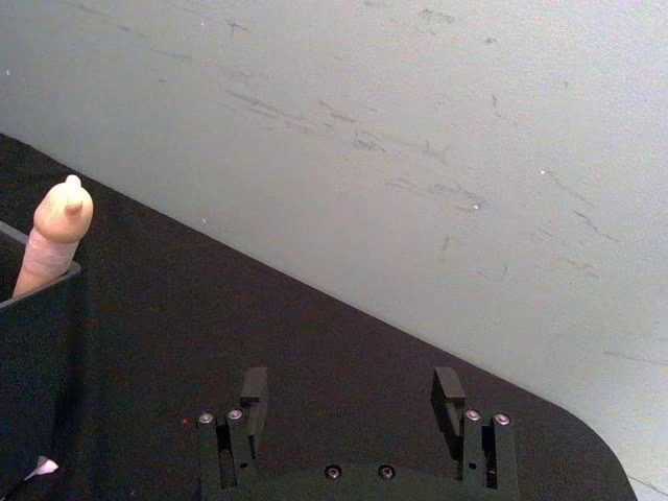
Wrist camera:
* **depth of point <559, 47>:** 12.6 inches
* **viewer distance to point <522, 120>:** 13.6 inches
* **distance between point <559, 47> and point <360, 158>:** 7.2 inches
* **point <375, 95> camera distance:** 14.7 inches
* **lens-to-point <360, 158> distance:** 15.7 inches
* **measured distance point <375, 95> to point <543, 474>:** 13.9 inches
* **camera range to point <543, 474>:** 13.2 inches
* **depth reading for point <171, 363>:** 12.2 inches
